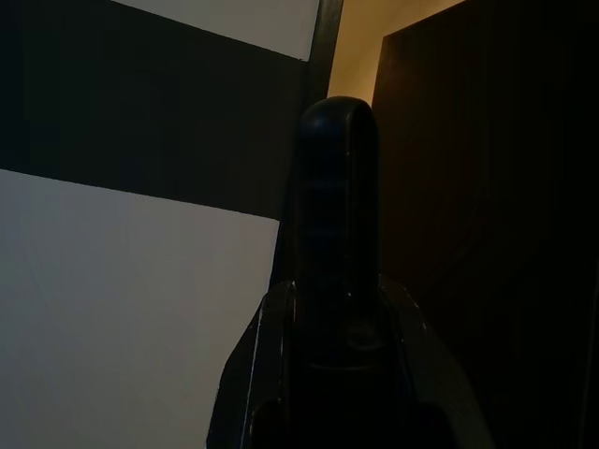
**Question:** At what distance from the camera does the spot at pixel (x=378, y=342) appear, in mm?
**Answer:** 72 mm

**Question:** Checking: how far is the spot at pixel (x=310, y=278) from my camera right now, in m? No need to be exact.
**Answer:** 0.07 m

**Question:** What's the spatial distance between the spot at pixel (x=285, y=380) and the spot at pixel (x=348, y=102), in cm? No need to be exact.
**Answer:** 5 cm

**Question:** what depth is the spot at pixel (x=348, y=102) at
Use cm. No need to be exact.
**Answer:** 7 cm

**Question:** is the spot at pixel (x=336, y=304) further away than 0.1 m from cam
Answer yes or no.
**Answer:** no

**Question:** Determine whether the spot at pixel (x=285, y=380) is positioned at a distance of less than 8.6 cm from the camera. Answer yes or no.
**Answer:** yes

